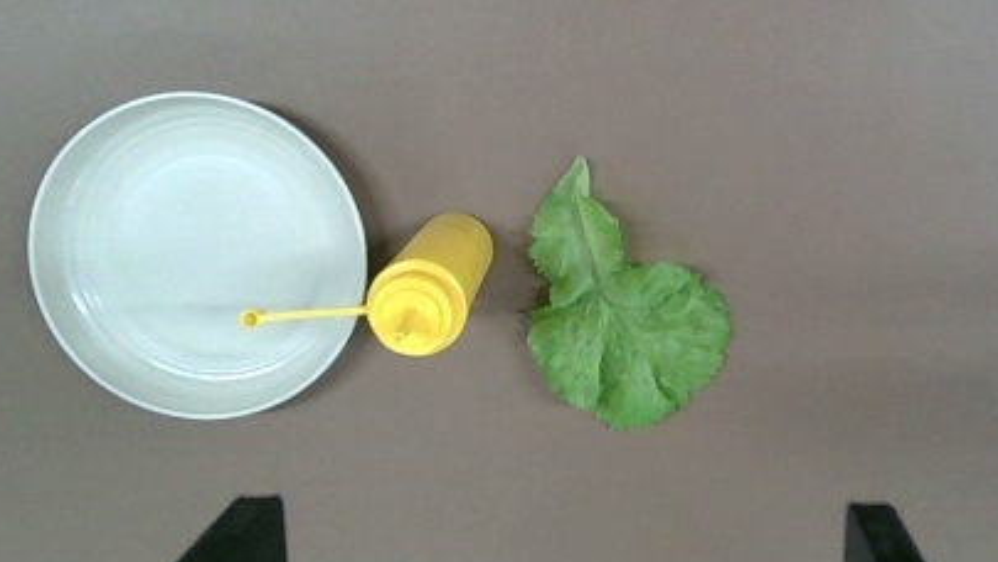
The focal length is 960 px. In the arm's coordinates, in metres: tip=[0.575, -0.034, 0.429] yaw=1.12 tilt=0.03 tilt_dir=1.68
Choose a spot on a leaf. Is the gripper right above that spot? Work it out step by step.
Leaf: at (627, 336)
Spot straight below the gripper: (592, 211)
Gap right in the image: about 0.019 m
Gap up in the image: about -0.079 m
Image right, in the arm's axes = (cos(yaw), sin(yaw)) = (cos(1.12), sin(1.12)) = (0.436, 0.900)
Image up, in the arm's axes = (-sin(yaw), cos(yaw)) = (-0.900, 0.436)
Move = gap right * image right + gap up * image up = 0.019 * (0.436, 0.900) + (-0.079) * (-0.900, 0.436) = (0.079, -0.017) m
Goal = tip + move = (0.575, -0.034) + (0.079, -0.017) = (0.654, -0.051) m
Distance to move = sqrt(0.079^2 + (-0.017)^2) = 0.081 m
Lined up (within 0.02 m)? 0.081 >= 0.02, so no
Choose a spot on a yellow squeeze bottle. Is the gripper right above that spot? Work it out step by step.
Yellow squeeze bottle: at (420, 297)
Spot straight below the gripper: (592, 211)
Gap right in the image: about -0.080 m
Gap up in the image: about -0.021 m
Image right, in the arm's axes = (cos(yaw), sin(yaw)) = (cos(1.12), sin(1.12)) = (0.436, 0.900)
Image up, in the arm's axes = (-sin(yaw), cos(yaw)) = (-0.900, 0.436)
Move = gap right * image right + gap up * image up = -0.080 * (0.436, 0.900) + (-0.021) * (-0.900, 0.436) = (-0.016, -0.081) m
Goal = tip + move = (0.575, -0.034) + (-0.016, -0.081) = (0.559, -0.115) m
Distance to move = sqrt((-0.016)^2 + (-0.081)^2) = 0.083 m
Lined up (within 0.02 m)? 0.083 >= 0.02, so no
